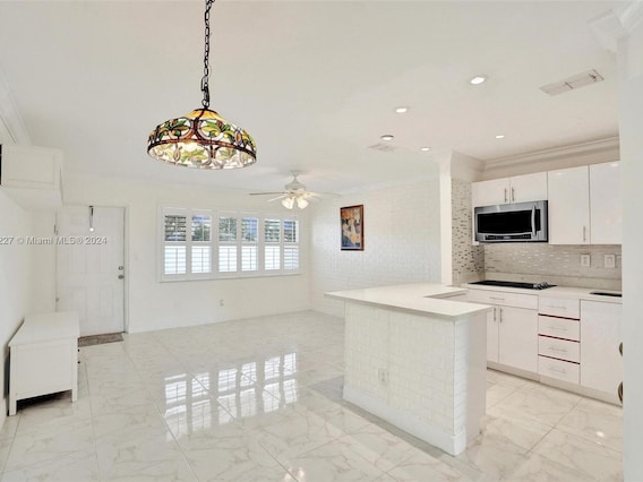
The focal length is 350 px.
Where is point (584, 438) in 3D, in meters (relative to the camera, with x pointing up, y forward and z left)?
(-1.37, 2.45, -1.83)

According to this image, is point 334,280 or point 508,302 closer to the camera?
point 508,302

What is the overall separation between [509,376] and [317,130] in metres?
3.14

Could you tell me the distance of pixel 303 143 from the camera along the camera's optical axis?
3.63m

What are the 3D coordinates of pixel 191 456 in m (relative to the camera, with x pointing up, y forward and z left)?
(-1.38, 2.27, 0.83)

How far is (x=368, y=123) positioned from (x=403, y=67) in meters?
0.96

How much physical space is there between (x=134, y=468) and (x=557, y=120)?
3.99 m

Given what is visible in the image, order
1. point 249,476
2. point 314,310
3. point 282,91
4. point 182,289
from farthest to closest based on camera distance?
point 314,310 → point 182,289 → point 282,91 → point 249,476

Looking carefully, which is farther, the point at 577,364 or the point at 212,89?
the point at 577,364

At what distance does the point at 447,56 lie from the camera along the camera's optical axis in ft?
6.47

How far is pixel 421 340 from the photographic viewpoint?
2468 mm

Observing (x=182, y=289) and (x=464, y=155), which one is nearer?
(x=464, y=155)

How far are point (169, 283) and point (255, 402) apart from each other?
11.2 feet

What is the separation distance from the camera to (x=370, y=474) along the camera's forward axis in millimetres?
2060

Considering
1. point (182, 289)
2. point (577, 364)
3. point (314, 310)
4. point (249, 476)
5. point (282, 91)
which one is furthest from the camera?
point (314, 310)

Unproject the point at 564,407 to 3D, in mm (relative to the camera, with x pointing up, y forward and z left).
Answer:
(-1386, 2927, -2018)

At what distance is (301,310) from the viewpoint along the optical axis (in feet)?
24.0

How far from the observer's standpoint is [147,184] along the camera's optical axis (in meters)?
5.61

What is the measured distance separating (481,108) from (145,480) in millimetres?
3342

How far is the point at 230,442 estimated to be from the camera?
95.3 inches

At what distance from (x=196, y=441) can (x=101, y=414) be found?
990mm

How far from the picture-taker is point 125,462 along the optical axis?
2.22 meters

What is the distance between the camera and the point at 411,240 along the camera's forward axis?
550 cm
